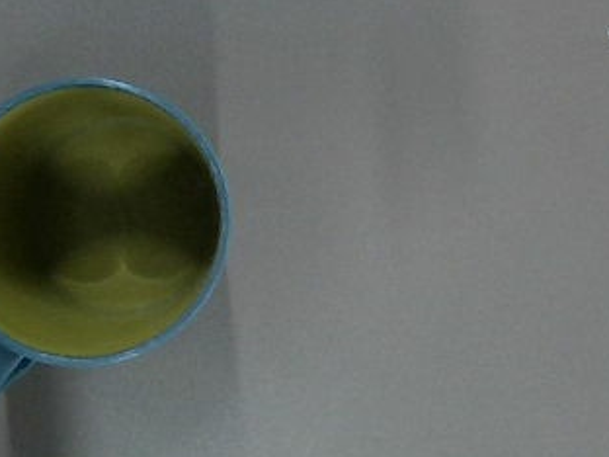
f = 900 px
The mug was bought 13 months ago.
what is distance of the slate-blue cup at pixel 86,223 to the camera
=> 0.355 m
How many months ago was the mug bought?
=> The mug was bought 13 months ago.
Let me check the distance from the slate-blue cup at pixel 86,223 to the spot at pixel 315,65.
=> 0.111 m
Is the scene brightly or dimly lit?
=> Dimly lit
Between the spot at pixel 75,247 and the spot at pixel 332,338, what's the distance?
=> 0.110 m
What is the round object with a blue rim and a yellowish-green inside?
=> A cup or mug
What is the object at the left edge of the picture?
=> It is a mug with a handle, seen from above.
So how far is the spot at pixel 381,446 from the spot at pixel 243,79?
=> 0.160 m
